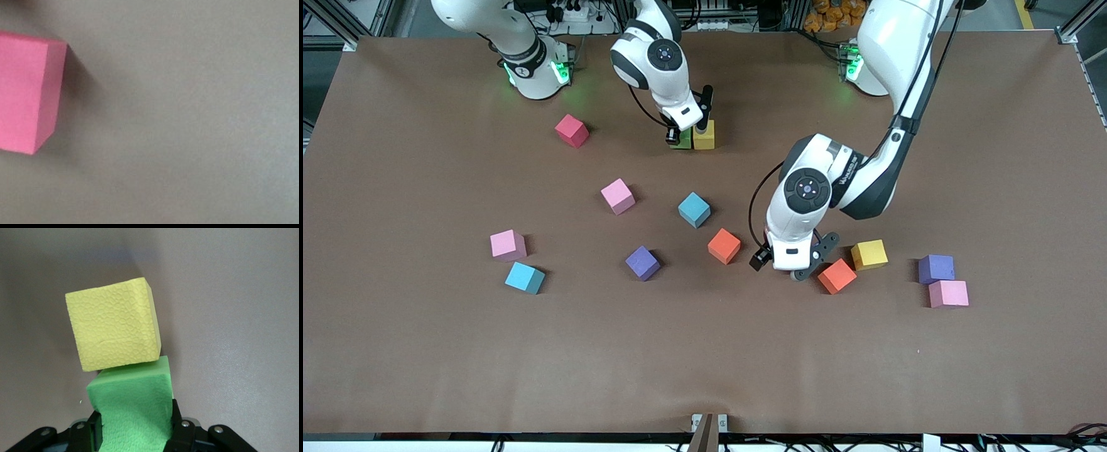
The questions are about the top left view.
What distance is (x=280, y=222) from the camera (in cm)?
29.3

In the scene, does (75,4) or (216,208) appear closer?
(75,4)

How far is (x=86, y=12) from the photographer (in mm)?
266

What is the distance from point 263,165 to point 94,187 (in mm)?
115

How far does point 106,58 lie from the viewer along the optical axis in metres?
0.271

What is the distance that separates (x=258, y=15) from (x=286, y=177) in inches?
4.31

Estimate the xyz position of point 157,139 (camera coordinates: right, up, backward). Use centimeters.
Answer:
(0.5, -1.8, -28.1)

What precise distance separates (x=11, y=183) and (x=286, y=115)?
0.624 feet

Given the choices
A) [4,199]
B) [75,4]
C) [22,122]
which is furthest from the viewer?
[4,199]

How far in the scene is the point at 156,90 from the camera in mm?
276

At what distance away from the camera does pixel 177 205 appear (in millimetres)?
290

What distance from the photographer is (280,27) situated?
270 millimetres

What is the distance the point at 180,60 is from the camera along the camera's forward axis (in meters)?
0.273

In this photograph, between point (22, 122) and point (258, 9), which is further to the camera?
point (258, 9)

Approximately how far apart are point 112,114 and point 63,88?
0.119 ft

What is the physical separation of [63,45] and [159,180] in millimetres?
109

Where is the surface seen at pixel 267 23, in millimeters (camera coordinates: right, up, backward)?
(74, 56, -270)

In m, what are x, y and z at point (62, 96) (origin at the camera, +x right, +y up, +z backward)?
(-0.057, 0.010, -0.275)

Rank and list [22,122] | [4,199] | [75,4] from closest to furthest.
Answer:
[22,122] → [75,4] → [4,199]

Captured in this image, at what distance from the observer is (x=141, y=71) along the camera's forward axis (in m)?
0.273

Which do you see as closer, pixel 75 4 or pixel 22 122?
pixel 22 122

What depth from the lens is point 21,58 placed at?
210 millimetres

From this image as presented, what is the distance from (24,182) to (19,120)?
0.084 metres
